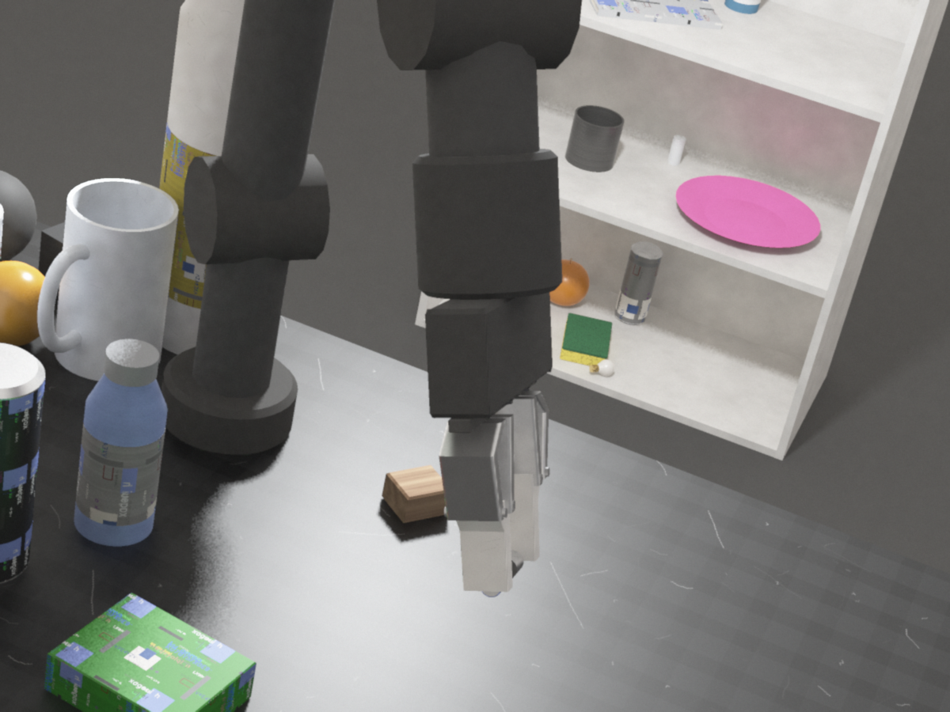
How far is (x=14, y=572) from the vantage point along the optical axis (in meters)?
1.132

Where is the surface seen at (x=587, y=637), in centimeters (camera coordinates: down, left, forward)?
(16.6, -6.6, 119.0)

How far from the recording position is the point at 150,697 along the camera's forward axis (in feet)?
3.414

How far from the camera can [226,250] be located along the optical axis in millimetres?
1202

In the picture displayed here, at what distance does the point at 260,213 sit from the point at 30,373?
0.618 ft

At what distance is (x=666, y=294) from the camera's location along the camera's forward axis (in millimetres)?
3388

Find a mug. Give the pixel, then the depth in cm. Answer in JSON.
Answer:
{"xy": [108, 273], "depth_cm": 128.2}

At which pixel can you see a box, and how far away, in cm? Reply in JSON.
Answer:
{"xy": [147, 665], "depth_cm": 106.1}

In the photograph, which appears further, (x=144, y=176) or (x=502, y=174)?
(x=144, y=176)

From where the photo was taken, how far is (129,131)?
3630 mm

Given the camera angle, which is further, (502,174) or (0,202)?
(0,202)

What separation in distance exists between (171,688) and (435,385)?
0.898 ft

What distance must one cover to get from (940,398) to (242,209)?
234.3 centimetres

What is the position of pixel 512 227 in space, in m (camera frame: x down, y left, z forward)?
(-0.057, -0.017, 0.893)

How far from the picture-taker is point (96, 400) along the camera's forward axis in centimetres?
114.3

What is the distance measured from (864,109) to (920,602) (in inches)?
63.80

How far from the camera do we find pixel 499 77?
890 mm

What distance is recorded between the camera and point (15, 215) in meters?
1.391
